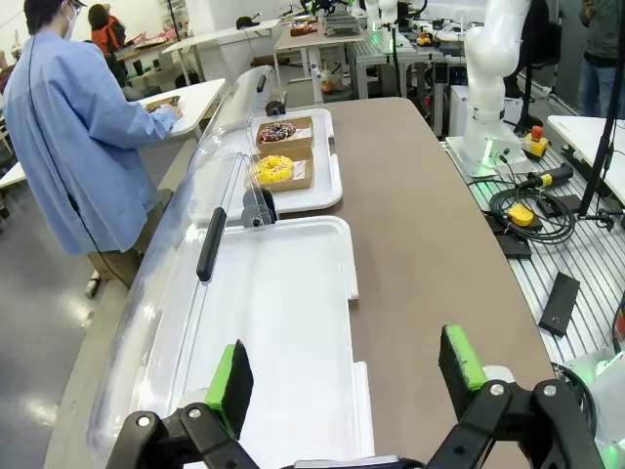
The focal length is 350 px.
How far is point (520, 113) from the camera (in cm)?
211.2
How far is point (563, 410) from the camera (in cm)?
7.2
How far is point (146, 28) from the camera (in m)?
3.854
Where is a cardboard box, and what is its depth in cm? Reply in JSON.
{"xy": [303, 139], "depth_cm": 81.6}
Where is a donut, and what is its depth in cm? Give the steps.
Position in the image: (276, 132)
Edge pixels: (261, 134), (296, 129)
Apparent size = √((296 - 261)² + (134 - 129)²) = 35 px
Physical size ≈ 8.8 cm
Depth = focal length · physical size / apparent size = 350 · 8.8 / 35 = 88.0 cm
